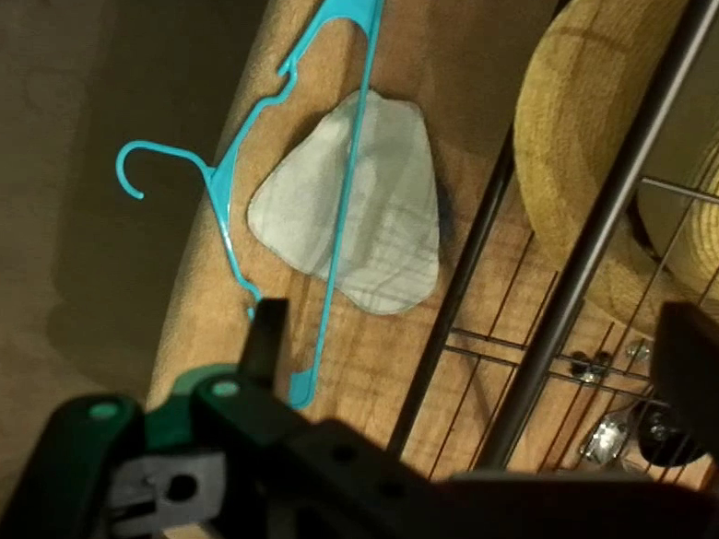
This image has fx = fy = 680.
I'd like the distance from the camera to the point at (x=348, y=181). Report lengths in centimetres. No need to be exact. 61 centimetres
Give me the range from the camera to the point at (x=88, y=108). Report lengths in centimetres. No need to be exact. 139 centimetres
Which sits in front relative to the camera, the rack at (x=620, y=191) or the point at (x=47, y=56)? The rack at (x=620, y=191)
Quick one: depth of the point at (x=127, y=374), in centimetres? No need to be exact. 166 centimetres
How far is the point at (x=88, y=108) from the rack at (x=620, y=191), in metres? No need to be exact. 1.31 metres
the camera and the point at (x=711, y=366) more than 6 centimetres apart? Yep
